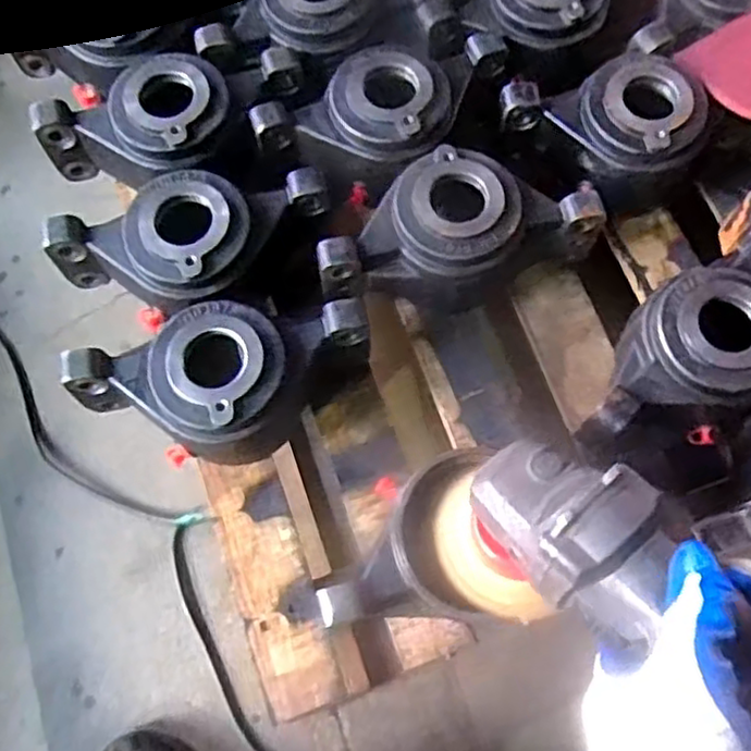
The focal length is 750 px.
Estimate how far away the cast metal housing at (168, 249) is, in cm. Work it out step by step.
Opposite edges: (67, 279), (323, 180)
Actual size ≈ 22.5 cm
Size in pixels = √((323 - 67)² + (279 - 180)²) = 274 px
Distance from the camera = focal length × actual size / size in pixels = 750 × 22.5 / 274 = 61.6 cm
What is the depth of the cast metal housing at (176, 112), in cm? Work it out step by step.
Opposite edges: (51, 162), (280, 103)
Actual size ≈ 20.7 cm
Size in pixels = √((280 - 51)² + (162 - 103)²) = 236 px
Distance from the camera = focal length × actual size / size in pixels = 750 × 20.7 / 236 = 65.8 cm
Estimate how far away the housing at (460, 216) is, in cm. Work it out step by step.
Opposite edges: (328, 300), (591, 186)
Actual size ≈ 23.7 cm
Size in pixels = √((591 - 328)² + (300 - 186)²) = 287 px
Distance from the camera = focal length × actual size / size in pixels = 750 × 23.7 / 287 = 61.9 cm
